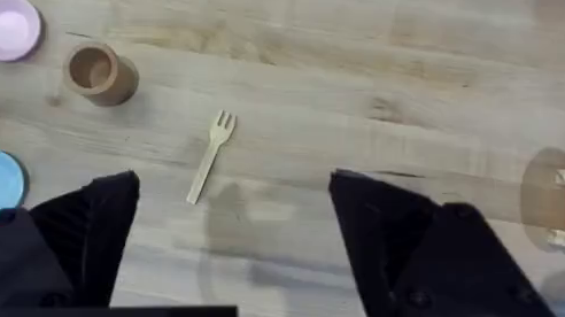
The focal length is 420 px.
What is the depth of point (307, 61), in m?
0.492
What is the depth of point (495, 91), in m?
0.486
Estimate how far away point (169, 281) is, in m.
0.467
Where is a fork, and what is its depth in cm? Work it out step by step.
Location: (211, 157)
Opposite edges: (186, 199), (229, 113)
Size in the image = sqrt((229 - 186)^2 + (199 - 113)^2) = 96 px
Real size: about 11.0 cm
Depth = focal length * real size / size in the image = 420 * 11.0 / 96 = 48.1 cm
